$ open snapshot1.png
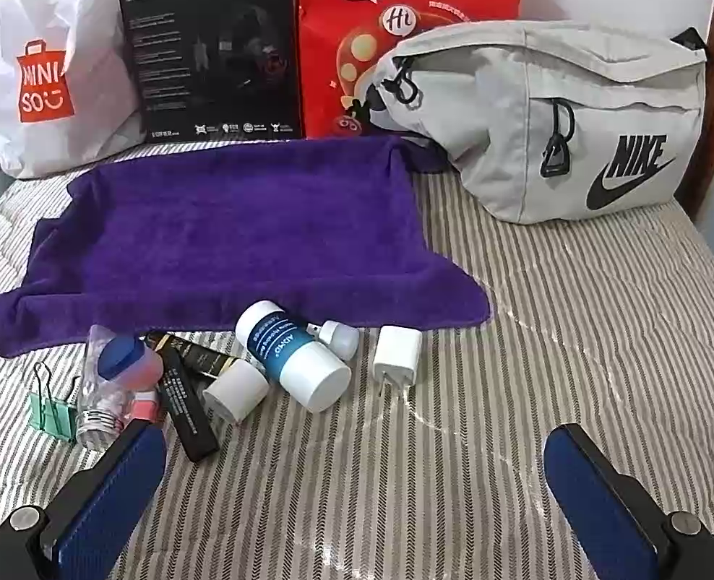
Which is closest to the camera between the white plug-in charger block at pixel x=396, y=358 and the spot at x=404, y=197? The white plug-in charger block at pixel x=396, y=358.
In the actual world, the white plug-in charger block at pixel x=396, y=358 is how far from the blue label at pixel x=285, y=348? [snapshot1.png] Approximately 0.068 metres.
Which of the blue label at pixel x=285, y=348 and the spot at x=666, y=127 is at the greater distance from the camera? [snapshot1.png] The spot at x=666, y=127.
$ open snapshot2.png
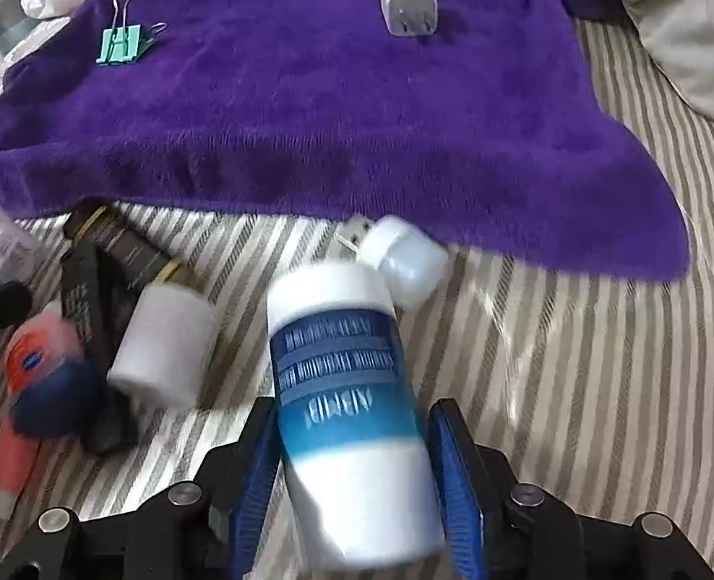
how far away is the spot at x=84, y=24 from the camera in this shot Approximately 0.246 metres.
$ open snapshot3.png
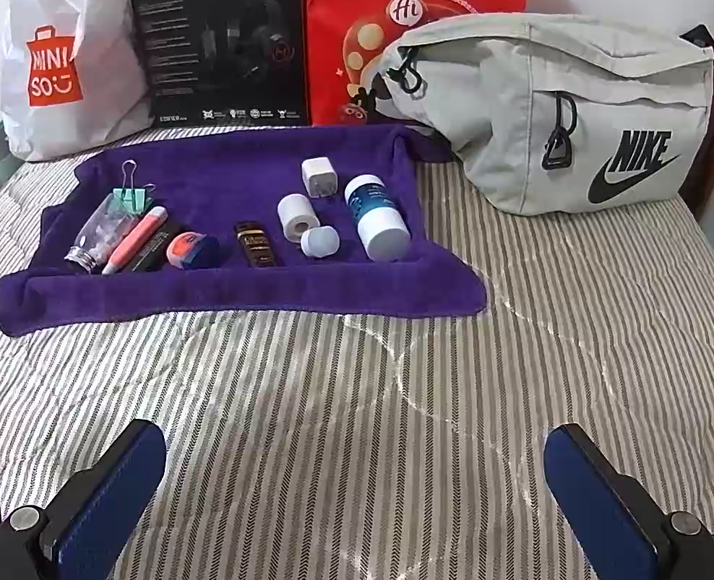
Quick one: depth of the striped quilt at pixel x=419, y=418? Approximately 0.265 metres.
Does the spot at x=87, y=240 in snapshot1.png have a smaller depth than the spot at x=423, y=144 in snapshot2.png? No.
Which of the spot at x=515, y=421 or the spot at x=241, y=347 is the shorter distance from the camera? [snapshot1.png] The spot at x=515, y=421.
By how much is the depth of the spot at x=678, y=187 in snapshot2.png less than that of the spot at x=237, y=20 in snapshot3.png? 0.259 metres.
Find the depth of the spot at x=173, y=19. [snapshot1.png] Approximately 0.404 metres.
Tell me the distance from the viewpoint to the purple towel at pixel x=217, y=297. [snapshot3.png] Approximately 0.309 metres.
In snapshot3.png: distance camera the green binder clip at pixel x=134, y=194 Approximately 0.391 metres.
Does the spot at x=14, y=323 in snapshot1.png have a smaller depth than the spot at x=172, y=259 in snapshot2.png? No.
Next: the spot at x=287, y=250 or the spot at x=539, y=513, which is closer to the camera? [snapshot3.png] The spot at x=539, y=513.
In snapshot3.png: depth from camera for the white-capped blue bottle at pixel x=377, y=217 Approximately 0.333 metres.
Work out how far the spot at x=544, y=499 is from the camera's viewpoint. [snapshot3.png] Approximately 0.224 metres.
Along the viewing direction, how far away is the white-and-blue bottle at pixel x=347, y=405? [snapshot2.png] Approximately 0.091 metres.
